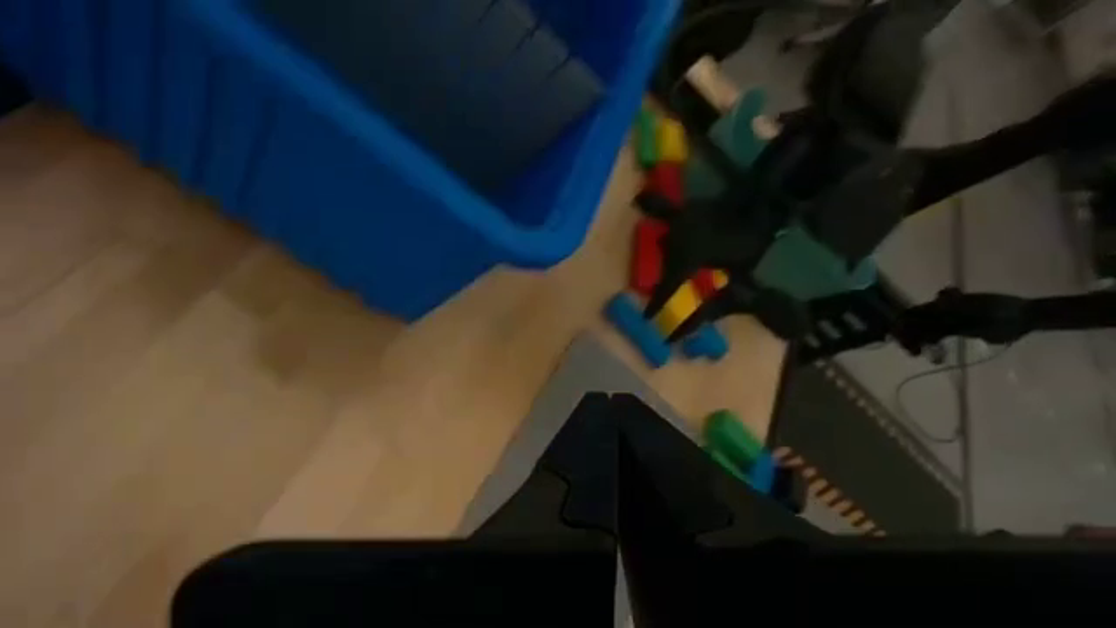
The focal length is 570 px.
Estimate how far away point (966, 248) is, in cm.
313.5
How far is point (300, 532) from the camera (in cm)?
38.8
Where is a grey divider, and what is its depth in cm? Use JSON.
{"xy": [459, 68], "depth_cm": 45.2}
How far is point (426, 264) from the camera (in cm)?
36.7
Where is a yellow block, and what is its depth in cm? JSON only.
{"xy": [672, 133], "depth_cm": 74.9}
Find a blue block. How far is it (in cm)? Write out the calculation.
Location: (621, 311)
Edges: (613, 301), (667, 360)
Apparent span = sqrt((667 - 613)^2 + (360 - 301)^2) = 80 px
Actual span ≈ 9.0 cm
Depth = focal length * actual span / apparent span = 570 * 9.0 / 80 = 64.1 cm
